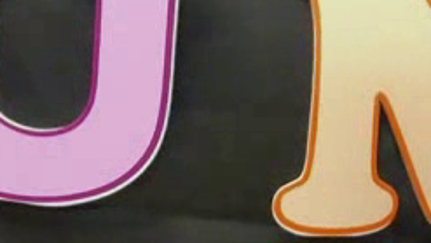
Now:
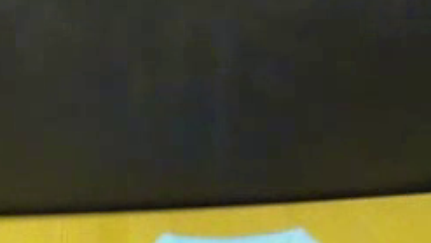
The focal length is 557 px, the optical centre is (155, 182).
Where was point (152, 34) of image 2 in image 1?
out of view
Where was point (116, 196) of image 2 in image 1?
out of view
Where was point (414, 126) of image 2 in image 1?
out of view
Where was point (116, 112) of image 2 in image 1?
out of view
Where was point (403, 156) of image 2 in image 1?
out of view
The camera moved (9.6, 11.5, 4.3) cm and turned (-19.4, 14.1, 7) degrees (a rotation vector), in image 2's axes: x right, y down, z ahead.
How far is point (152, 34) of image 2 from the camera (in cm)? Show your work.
Same point in image 1: out of view, so can't triangulate
Depth by eye ≈ 49.9 cm
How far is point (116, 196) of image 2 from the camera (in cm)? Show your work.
Same point in image 1: out of view, so can't triangulate
Depth by eye ≈ 58.5 cm
